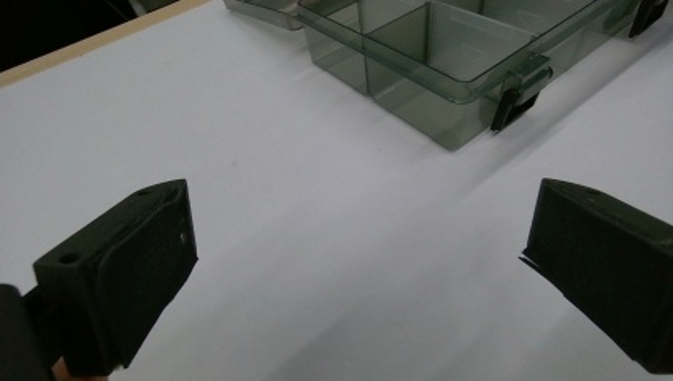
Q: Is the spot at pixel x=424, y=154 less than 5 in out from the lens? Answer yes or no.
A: no
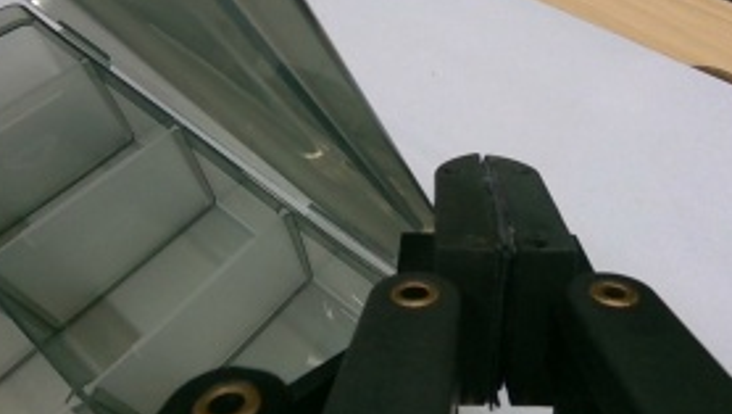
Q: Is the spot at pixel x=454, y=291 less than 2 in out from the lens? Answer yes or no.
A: no
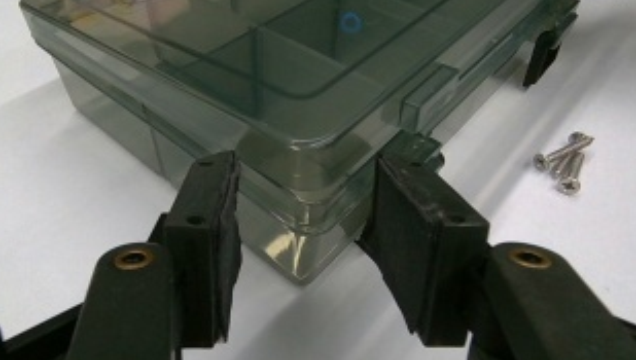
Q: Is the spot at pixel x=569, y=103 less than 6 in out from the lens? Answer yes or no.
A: no
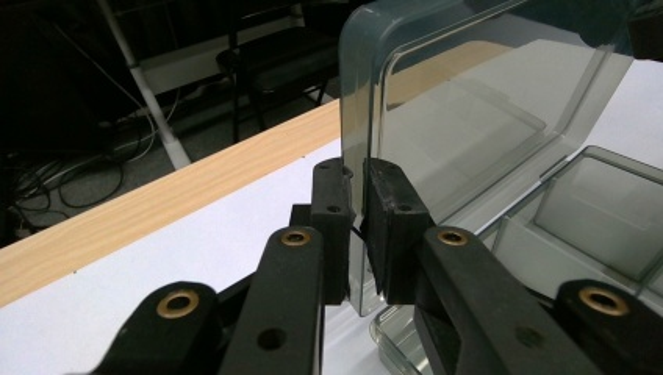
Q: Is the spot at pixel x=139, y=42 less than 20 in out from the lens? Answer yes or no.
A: no
